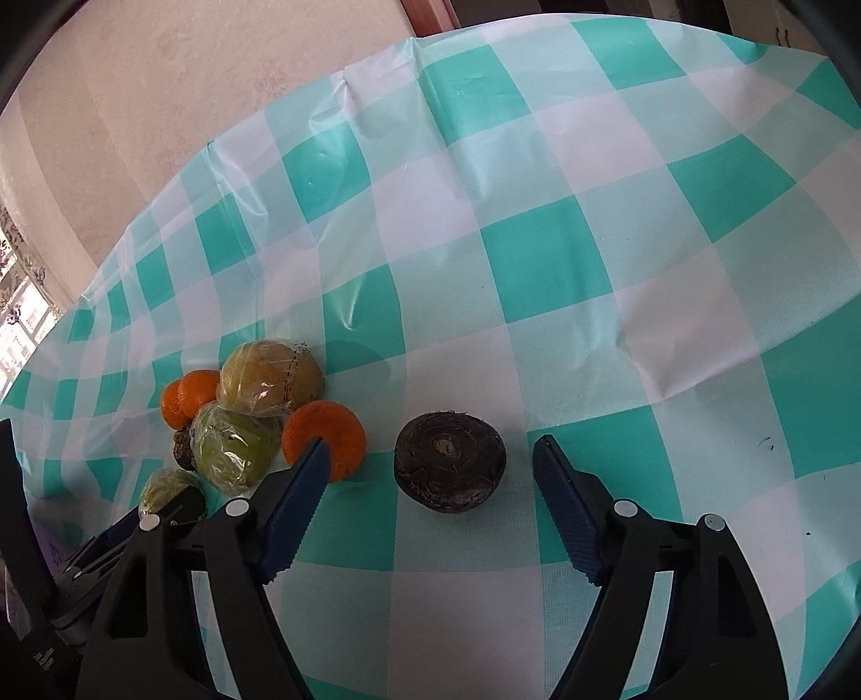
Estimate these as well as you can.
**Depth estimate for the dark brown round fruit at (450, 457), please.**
about 0.114 m

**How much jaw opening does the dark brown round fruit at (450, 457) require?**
about 0.041 m

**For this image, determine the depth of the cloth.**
about 0.144 m

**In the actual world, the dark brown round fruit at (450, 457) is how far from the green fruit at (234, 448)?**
about 0.120 m

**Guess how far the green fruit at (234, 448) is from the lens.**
about 0.151 m

